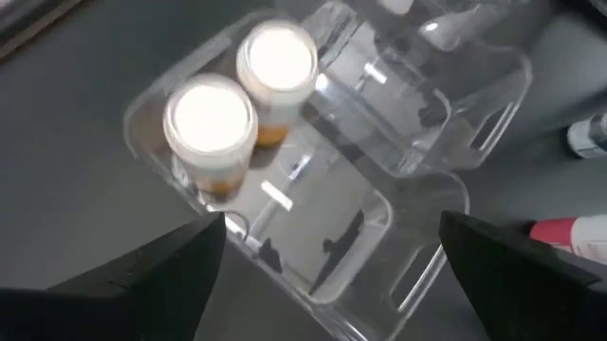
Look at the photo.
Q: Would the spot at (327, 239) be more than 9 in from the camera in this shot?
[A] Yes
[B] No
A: [A]
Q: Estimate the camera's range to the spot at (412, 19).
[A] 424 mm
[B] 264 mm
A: [A]
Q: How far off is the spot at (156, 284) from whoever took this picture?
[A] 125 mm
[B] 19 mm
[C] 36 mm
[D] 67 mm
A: [D]
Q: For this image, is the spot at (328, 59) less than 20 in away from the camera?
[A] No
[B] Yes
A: [B]
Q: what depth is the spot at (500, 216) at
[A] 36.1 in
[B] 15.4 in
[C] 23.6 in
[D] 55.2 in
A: [B]
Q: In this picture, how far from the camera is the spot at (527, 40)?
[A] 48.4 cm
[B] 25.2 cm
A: [A]
